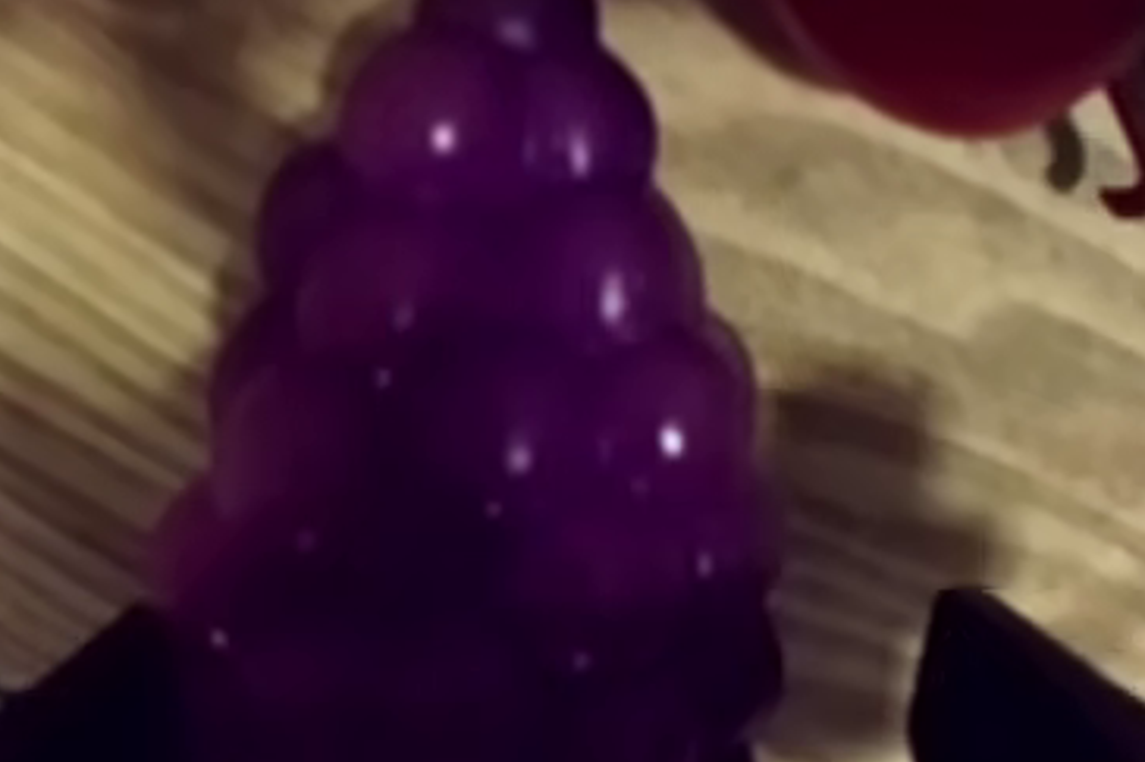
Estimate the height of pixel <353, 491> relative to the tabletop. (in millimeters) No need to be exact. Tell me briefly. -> It's 54 mm up.
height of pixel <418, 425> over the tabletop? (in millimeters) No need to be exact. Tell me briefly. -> It's 52 mm up.
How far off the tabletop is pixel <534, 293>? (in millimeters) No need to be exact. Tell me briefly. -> Its height is 46 mm.
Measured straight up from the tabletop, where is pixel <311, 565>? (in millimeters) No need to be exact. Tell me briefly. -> It's 55 mm up.
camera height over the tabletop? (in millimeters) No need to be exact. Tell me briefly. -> The camera is at 152 mm.
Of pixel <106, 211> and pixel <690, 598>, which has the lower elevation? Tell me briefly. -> It's pixel <106, 211>.
